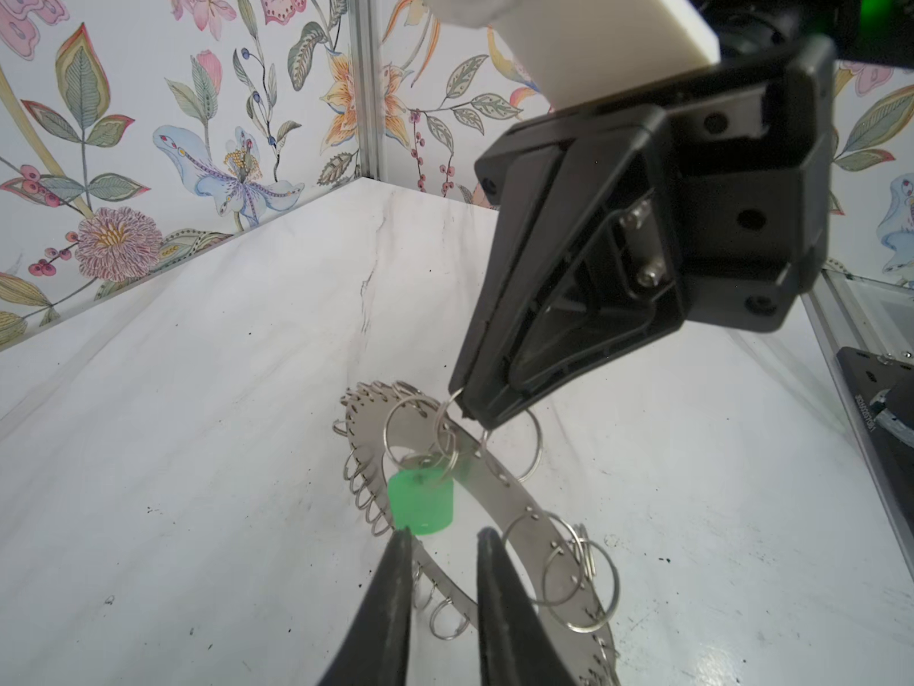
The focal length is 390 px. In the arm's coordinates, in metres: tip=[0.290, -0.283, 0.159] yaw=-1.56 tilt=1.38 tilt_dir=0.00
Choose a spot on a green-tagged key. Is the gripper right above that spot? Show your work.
Green-tagged key: at (420, 501)
Where the gripper would land: below the image
Gap right in the image ≈ -0.006 m
Gap up in the image ≈ 0.024 m
Image right, in the arm's axes = (cos(yaw), sin(yaw)) = (cos(-1.56), sin(-1.56)) = (0.011, -1.000)
Image up, in the arm's axes = (-sin(yaw), cos(yaw)) = (1.000, 0.011)
Move = gap right × image right + gap up × image up = -0.006 × (0.011, -1.000) + 0.024 × (1.000, 0.011) = (0.024, 0.006) m
Goal = tip + move = (0.290, -0.283) + (0.024, 0.006) = (0.314, -0.277) m
Distance to move = √(0.024² + 0.006²) = 0.025 m
Lined up (within 0.02 m)? 0.025 ≥ 0.02, so no
